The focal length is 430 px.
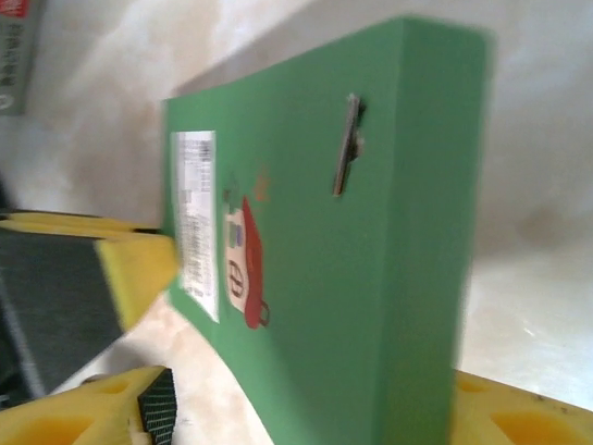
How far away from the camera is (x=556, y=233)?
4.50 inches

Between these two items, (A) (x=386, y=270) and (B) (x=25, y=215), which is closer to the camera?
(A) (x=386, y=270)

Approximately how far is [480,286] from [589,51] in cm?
6.7

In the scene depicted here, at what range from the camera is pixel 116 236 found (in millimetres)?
156

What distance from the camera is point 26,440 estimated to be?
6.6 cm

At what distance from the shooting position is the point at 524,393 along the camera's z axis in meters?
0.07

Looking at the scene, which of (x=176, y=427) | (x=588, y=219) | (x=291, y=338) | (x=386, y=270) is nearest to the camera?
(x=386, y=270)

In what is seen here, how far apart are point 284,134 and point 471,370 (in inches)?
3.79

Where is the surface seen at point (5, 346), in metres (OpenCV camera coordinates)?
(-0.095, 0.041, 0.137)

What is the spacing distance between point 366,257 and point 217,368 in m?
0.15

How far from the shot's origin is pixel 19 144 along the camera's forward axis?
27.2cm

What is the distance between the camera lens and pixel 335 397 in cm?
7.2

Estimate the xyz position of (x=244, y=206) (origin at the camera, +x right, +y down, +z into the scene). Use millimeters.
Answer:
(-13, -4, 106)

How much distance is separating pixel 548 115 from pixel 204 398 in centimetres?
18.2

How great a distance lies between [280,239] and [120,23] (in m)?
0.17

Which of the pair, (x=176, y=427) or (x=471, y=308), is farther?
(x=176, y=427)

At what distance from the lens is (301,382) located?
0.273 feet

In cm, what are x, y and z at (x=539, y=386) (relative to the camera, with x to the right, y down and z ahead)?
(6.9, 4.7, 12.1)

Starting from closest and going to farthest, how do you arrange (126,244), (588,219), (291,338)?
(291,338), (588,219), (126,244)

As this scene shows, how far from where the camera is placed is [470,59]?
5.7 centimetres

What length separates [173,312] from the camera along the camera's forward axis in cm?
20.7

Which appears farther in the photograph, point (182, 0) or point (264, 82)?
point (182, 0)

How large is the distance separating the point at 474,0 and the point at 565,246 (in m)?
0.07
